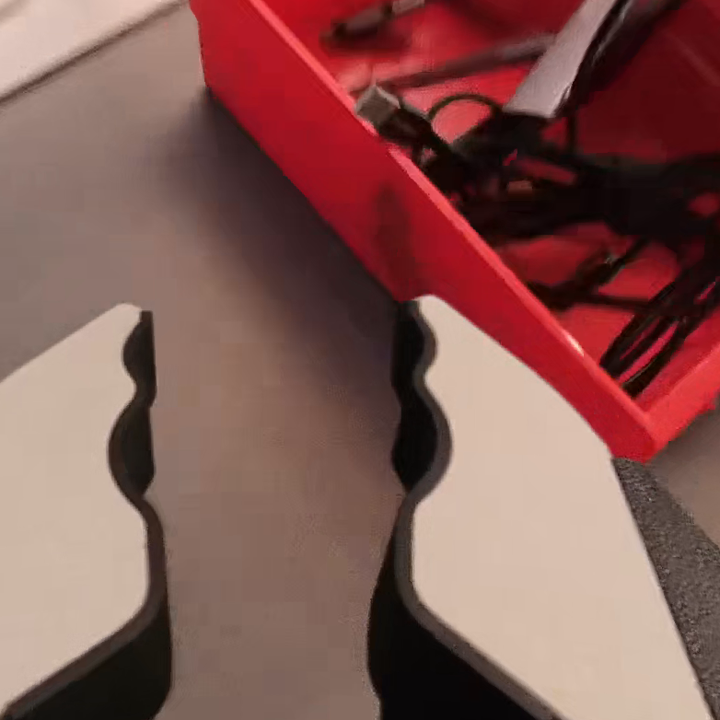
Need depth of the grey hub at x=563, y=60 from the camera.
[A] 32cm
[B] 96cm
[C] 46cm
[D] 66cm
A
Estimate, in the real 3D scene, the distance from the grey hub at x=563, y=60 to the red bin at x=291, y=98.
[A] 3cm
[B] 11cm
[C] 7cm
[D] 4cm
B
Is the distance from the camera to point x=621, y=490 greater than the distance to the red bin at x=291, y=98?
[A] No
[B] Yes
A
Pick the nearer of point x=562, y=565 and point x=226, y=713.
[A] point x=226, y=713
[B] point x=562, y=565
B
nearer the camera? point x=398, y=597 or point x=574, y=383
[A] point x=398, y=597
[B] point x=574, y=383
A
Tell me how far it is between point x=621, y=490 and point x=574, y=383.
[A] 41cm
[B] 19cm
B
